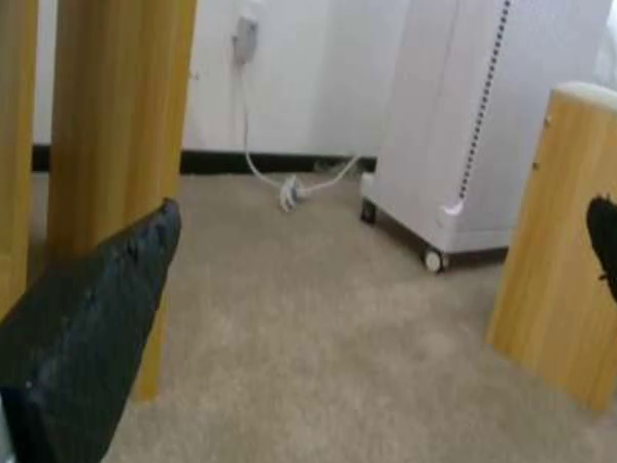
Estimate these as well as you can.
In this picture, how far from the camera is the point at <539, 378>?

89.7 centimeters

nearer the camera? the point at <6, 3> or the point at <448, 345>

the point at <6, 3>

Out of the point at <266, 200> and the point at <594, 435>, which one is the farther away?

the point at <266, 200>

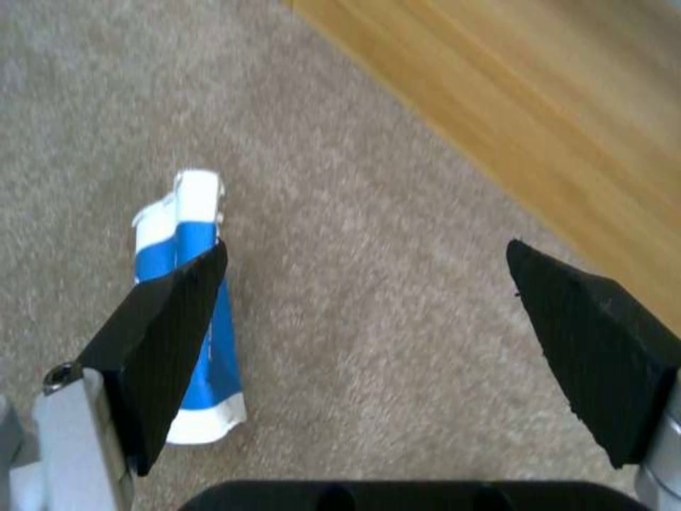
In this picture, how far from the camera is the point at <127, 207>?

26.0 centimeters

nearer the camera? the point at <335, 270> or the point at <179, 380>

the point at <179, 380>

Out of the point at <651, 382> and the point at <632, 60>, which one is the farther away?

the point at <632, 60>

